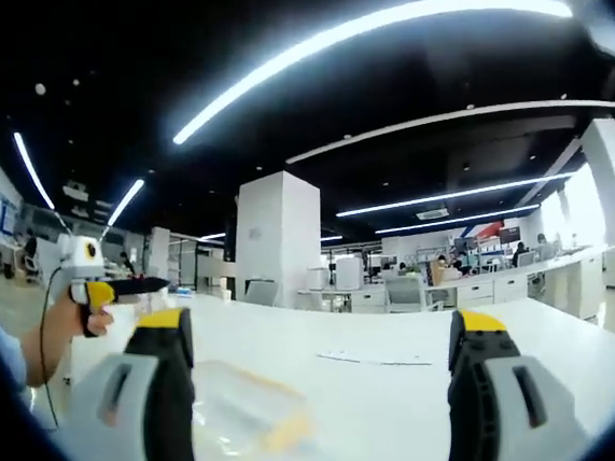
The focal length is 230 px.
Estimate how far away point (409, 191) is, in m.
4.873
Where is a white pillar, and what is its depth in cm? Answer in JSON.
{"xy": [278, 224], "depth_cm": 338.8}
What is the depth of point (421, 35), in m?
1.539
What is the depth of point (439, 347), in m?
0.462
